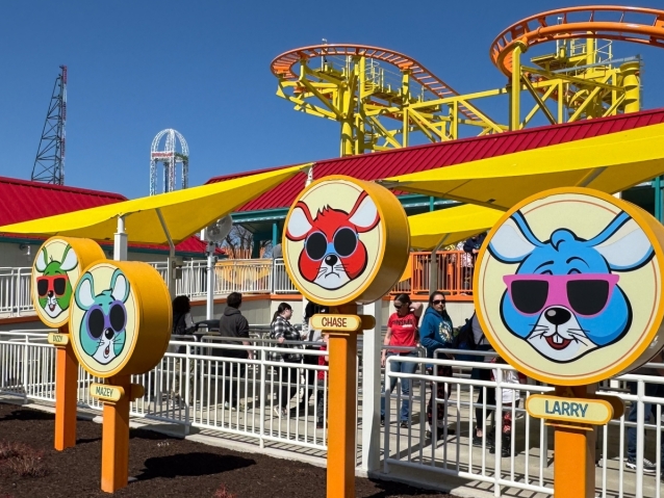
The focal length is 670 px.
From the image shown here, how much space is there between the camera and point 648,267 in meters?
3.15

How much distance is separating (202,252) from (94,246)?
16700 millimetres

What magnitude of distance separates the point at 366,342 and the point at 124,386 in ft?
7.13

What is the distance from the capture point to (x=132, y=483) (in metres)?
5.84

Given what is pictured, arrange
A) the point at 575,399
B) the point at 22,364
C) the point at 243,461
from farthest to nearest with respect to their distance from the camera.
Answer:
1. the point at 22,364
2. the point at 243,461
3. the point at 575,399

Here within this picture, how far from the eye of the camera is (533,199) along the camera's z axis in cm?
352

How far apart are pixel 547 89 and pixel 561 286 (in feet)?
89.3

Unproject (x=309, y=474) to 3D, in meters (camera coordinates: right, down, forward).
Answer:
(-0.21, 2.14, 6.17)

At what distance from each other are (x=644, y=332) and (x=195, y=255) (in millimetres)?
21294

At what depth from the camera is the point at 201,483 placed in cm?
583

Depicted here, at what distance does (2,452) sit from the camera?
22.2 ft

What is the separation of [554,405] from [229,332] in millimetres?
6692

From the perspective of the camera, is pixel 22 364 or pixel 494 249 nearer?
pixel 494 249

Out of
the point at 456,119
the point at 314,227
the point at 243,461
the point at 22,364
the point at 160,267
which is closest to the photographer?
the point at 314,227

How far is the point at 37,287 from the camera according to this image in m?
7.60

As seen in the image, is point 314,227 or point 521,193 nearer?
point 314,227

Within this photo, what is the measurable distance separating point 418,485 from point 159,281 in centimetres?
291

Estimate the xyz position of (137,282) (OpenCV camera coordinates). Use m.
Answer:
(-1.62, 0.28, 5.55)

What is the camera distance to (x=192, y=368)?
28.2ft

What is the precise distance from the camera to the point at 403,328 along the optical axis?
9196 mm

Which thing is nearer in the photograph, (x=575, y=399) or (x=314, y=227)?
(x=575, y=399)

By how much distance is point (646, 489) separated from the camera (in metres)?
5.63

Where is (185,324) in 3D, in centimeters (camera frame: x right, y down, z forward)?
(-227, 118, 1028)
